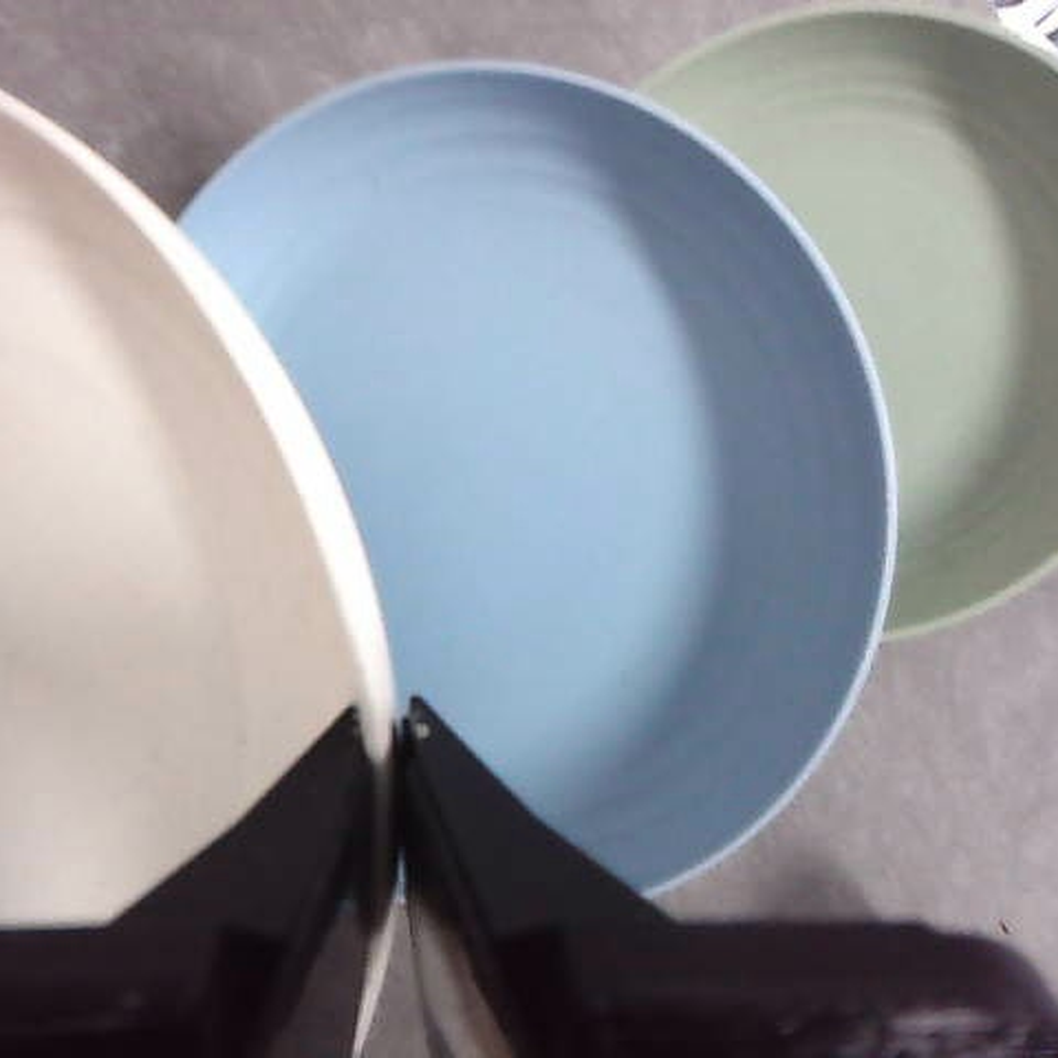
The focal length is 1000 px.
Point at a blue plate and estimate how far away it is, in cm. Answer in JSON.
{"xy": [583, 373], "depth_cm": 24.4}
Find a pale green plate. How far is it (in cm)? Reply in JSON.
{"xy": [911, 131], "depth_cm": 30.9}
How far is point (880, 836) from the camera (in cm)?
39.2
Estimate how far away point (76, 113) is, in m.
0.366
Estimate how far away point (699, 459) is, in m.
0.231
